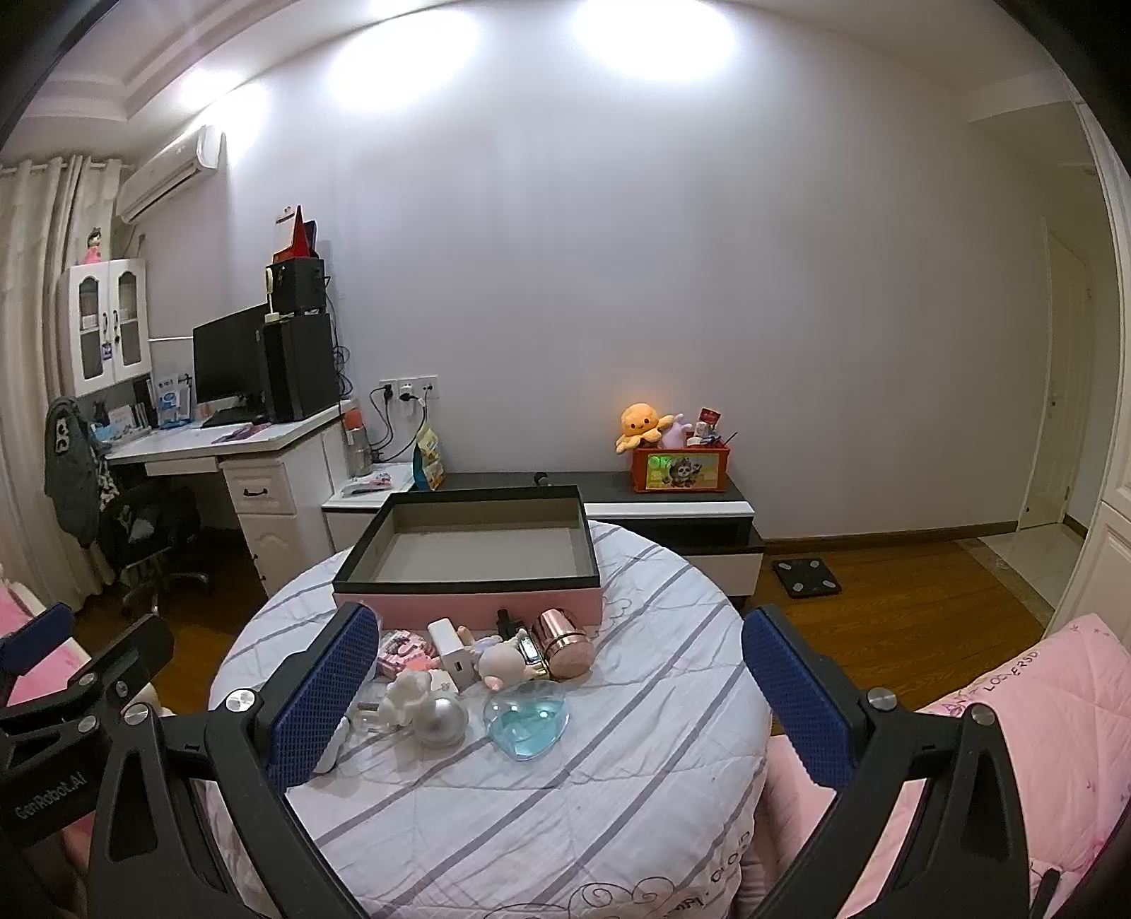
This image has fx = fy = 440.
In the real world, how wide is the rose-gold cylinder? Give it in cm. ~4.0 cm.
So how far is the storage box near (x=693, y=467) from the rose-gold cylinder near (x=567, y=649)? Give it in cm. ~118.5 cm.
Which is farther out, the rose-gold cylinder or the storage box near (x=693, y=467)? The storage box.
